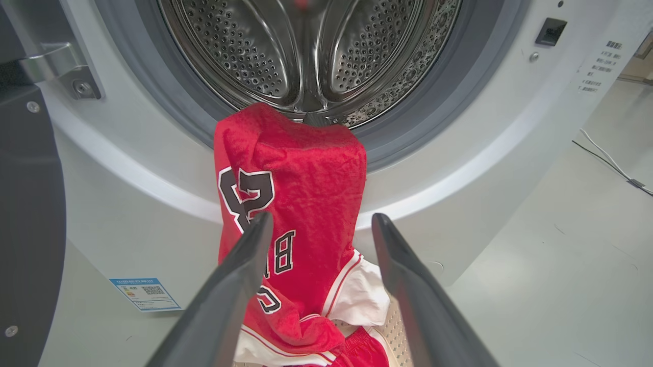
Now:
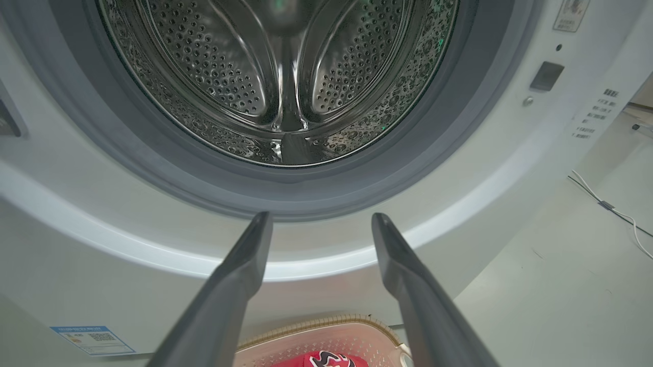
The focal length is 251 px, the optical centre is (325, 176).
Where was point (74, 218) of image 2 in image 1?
[138, 174]
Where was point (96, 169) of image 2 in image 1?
[156, 131]
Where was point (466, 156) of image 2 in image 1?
[477, 114]
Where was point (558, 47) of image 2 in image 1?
[559, 3]
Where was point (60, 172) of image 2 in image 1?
[128, 133]
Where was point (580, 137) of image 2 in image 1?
[587, 90]
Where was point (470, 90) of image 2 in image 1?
[478, 49]
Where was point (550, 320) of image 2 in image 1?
[572, 292]
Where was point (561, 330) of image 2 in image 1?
[583, 301]
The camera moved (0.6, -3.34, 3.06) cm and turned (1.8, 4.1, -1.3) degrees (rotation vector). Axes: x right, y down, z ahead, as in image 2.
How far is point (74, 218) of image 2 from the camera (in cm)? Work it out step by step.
Same point in image 1: (138, 174)
Lens distortion: too large to triangulate
Estimated depth ≈ 19.4 cm
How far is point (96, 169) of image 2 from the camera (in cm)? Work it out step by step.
Same point in image 1: (156, 131)
Lens distortion: too large to triangulate
Estimated depth ≈ 18.6 cm
